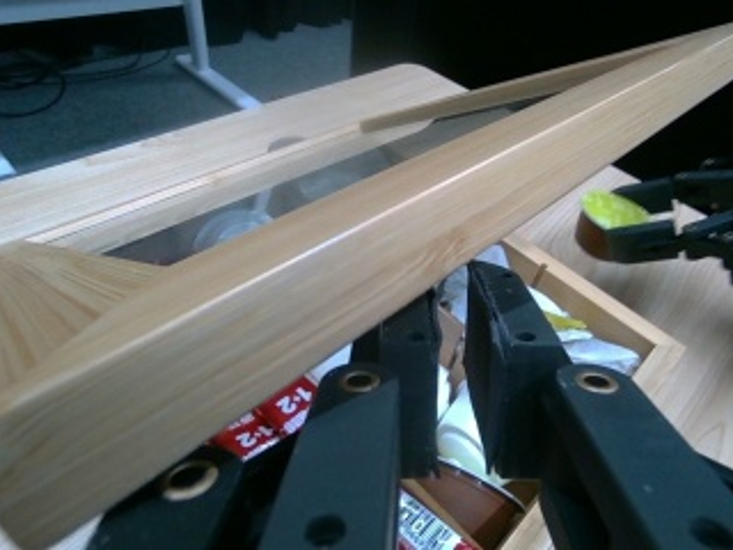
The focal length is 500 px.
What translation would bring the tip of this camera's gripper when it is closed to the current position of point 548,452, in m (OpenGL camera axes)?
(0.010, -0.019, 0.039)

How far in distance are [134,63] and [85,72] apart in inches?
6.88

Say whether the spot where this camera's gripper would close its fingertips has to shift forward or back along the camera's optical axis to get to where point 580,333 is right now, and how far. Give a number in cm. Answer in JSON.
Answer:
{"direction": "forward", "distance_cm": 12.1}

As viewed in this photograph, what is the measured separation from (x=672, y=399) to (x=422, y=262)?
0.981ft

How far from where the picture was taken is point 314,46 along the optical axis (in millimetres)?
2290

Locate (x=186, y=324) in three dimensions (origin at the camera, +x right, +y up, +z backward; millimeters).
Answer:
(-20, -5, -57)

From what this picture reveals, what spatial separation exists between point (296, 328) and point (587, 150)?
0.078m

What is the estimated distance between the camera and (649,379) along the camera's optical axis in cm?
21.8

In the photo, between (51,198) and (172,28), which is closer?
(51,198)

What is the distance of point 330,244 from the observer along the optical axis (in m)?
0.067

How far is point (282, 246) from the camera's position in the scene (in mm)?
69

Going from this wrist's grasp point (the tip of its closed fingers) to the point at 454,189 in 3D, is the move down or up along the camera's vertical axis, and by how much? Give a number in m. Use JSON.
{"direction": "up", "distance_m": 0.021}

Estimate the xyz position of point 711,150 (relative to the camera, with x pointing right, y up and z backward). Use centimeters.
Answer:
(52.3, 19.0, -71.7)

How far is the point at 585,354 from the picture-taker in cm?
22.5

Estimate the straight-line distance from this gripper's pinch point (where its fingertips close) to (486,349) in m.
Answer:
0.029

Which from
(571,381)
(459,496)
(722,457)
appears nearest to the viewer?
(571,381)

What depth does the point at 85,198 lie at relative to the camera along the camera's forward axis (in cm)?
37.6

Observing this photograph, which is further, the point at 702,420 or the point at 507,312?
the point at 702,420

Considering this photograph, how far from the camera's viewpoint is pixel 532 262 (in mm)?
265

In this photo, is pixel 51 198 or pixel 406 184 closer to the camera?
pixel 406 184

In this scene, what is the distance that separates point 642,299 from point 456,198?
13.48 inches

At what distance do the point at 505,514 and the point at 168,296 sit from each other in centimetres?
17.8

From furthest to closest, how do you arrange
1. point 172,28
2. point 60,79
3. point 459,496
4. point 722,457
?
point 172,28 > point 60,79 > point 722,457 > point 459,496

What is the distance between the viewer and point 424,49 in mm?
1160

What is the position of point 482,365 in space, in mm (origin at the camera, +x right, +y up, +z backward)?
(21, -16, -89)

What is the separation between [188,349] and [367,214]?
1.21 inches

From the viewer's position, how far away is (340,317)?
7.0cm
